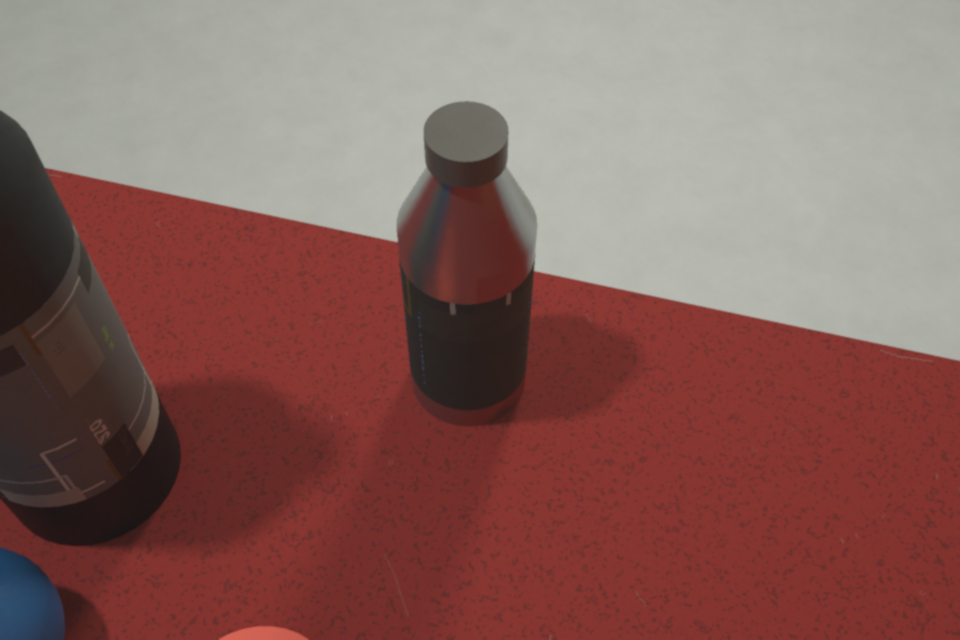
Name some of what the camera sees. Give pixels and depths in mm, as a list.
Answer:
- bottle [467,269]: 375 mm

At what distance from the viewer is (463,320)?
399 millimetres

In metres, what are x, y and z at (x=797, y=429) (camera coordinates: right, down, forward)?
(0.148, 0.051, 0.469)

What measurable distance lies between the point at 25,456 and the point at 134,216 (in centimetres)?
20.5

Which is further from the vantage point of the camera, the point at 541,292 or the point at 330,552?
the point at 541,292

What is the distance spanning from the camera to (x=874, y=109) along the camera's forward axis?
5.209 feet

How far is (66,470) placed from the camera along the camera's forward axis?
383 mm

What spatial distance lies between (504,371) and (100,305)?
0.169 m

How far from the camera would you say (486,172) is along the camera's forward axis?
351 millimetres

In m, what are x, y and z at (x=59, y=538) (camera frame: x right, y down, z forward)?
(-0.179, 0.093, 0.428)

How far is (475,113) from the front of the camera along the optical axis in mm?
357

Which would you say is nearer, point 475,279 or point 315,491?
point 475,279

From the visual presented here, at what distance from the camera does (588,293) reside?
1.686 feet

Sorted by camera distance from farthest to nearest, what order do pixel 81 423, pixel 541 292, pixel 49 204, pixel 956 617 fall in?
pixel 541 292, pixel 956 617, pixel 81 423, pixel 49 204

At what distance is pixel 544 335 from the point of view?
1.637ft

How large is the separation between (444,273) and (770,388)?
0.629 ft

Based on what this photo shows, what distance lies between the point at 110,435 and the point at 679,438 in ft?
0.813

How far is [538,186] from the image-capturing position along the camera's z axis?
149.0cm
